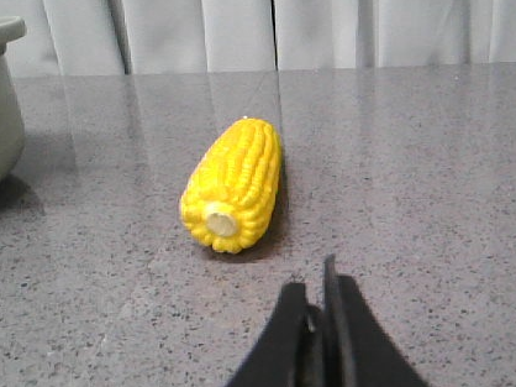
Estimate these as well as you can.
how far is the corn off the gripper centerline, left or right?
Maybe 46 mm left.
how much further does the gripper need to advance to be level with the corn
208 mm in the pointing direction.
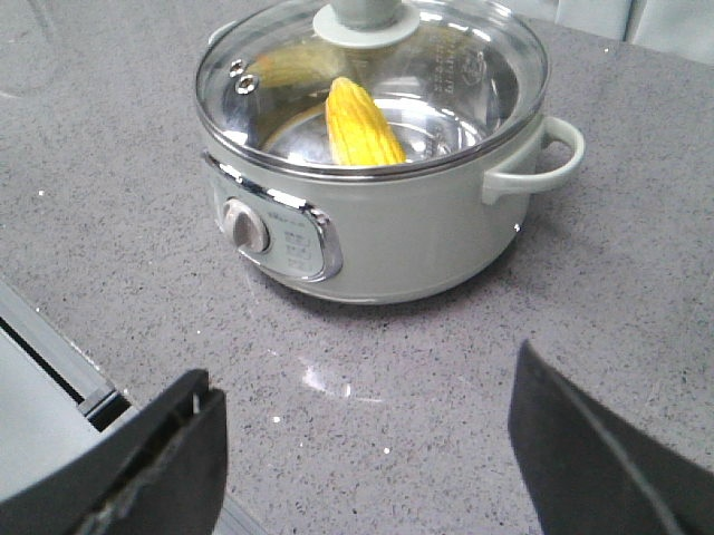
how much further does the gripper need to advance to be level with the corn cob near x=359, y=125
327 mm in the pointing direction.
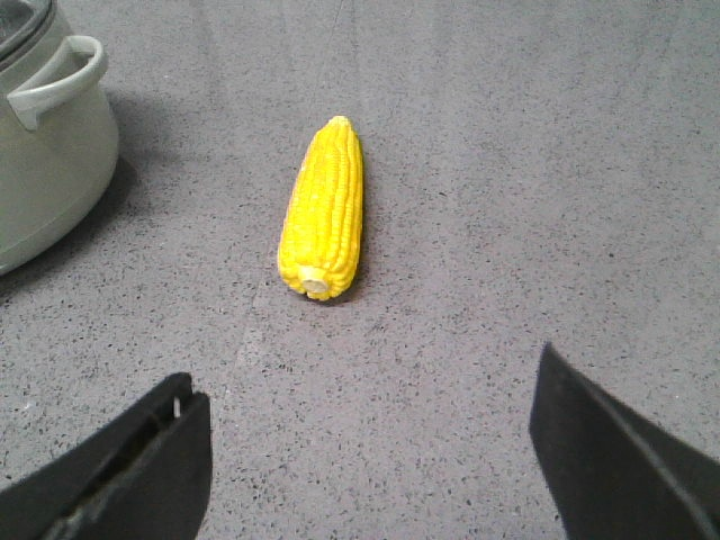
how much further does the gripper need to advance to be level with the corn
243 mm in the pointing direction.
